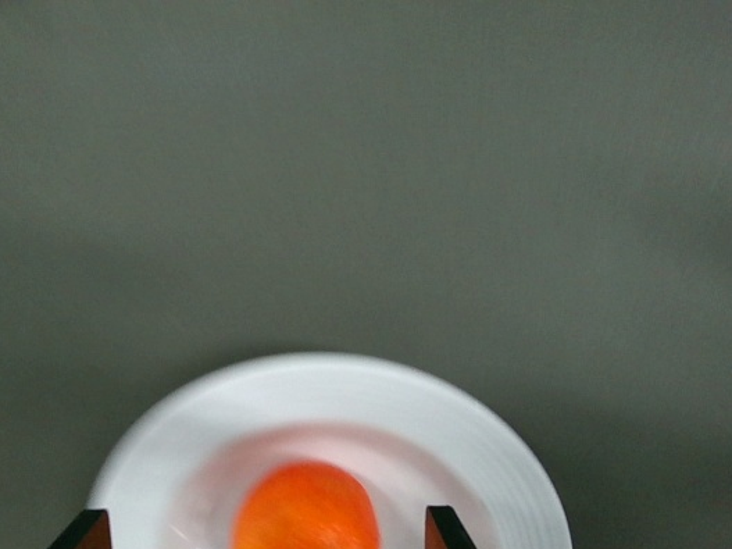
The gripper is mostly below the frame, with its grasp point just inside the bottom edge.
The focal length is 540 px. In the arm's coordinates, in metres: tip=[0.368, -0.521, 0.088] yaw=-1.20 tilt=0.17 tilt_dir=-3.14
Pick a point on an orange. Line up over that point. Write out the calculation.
Orange: pixel (304, 534)
Where the gripper would land: (291, 437)
Error right in the image ≈ 0.007 m
Error up in the image ≈ -0.022 m
Image right, in the arm's axes = (cos(yaw), sin(yaw)) = (cos(-1.20), sin(-1.20)) = (0.362, -0.932)
Image up, in the arm's axes = (-sin(yaw), cos(yaw)) = (0.932, 0.362)
Move = error right · image right + error up · image up = 0.007 · (0.362, -0.932) + (-0.022) · (0.932, 0.362) = (-0.018, -0.014) m
New position = tip + move = (0.368, -0.521) + (-0.018, -0.014) = (0.350, -0.535) m
Length of the move = √((-0.018)² + (-0.014)²) = 0.023 m
Lined up already (within 0.02 m)? 0.023 ≥ 0.02, so no
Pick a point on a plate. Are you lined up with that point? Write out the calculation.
Plate: pixel (416, 438)
Where the gripper would land: (291, 437)
Error right in the image ≈ 0.053 m
Error up in the image ≈ 0.002 m
Image right, in the arm's axes = (cos(yaw), sin(yaw)) = (cos(-1.20), sin(-1.20)) = (0.362, -0.932)
Image up, in the arm's axes = (-sin(yaw), cos(yaw)) = (0.932, 0.362)
Move = error right · image right + error up · image up = 0.053 · (0.362, -0.932) + 0.002 · (0.932, 0.362) = (0.021, -0.049) m
New position = tip + move = (0.368, -0.521) + (0.021, -0.049) = (0.389, -0.570) m
Length of the move = √(0.021² + (-0.049)²) = 0.053 m
Lined up (within 0.02 m)? 0.053 ≥ 0.02, so no
